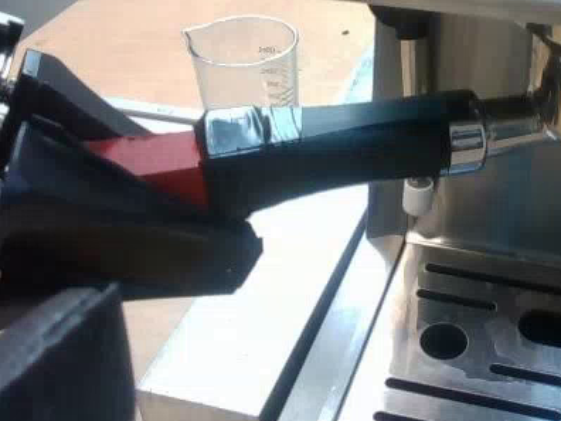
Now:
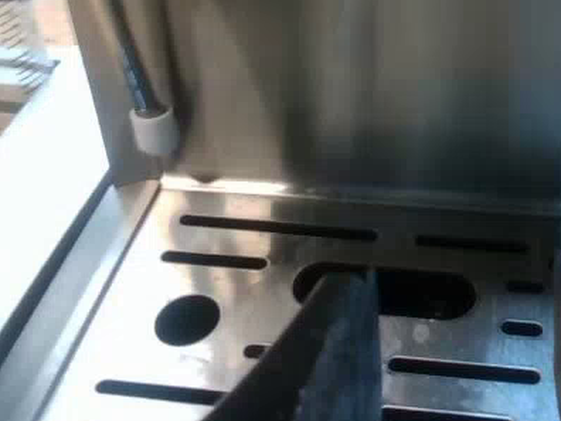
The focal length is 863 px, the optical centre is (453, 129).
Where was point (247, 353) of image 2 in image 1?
[493, 370]
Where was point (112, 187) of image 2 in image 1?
[365, 237]
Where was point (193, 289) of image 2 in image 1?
[443, 319]
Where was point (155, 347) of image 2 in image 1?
[423, 359]
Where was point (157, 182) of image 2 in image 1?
[403, 236]
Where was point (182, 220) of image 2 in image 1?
[426, 267]
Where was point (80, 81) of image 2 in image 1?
hidden
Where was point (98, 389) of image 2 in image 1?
[387, 383]
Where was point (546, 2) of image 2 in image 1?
out of view
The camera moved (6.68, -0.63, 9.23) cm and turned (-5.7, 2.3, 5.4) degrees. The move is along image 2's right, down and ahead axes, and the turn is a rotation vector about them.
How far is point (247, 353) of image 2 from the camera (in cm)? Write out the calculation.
Same point in image 1: (493, 370)
Lens distortion: small
Corrected for the turn = (493, 370) rotated by (5.7, -2.3, -5.4) degrees = (476, 276)
Disparity in x = 476 - 247 = 229 px
Pixels from centre = 476 - 453 = 23 px
Depth = (focal length * move right - pixels from centre * move ahead) / disparity = (863 * 6.68 - 23 * 9.23) / 229 = (5764.84 - 212.29) / 229 = 5552.55 / 229 = 24.2 cm
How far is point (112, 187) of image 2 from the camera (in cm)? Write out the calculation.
Same point in image 1: (365, 237)
Lens distortion: small
Corrected for the turn = (365, 237) rotated by (5.7, -2.3, -5.4) degrees = (337, 160)
Disparity in x = 337 - 112 = 225 px
Pixels from centre = 337 - 453 = -116 px
Depth = (focal length * move right - pixels from centre * move ahead) / disparity = (863 * 6.68 - (-116) * 9.23) / 225 = (5764.84 - (-1070.68)) / 225 = 6835.52 / 225 = 30.4 cm
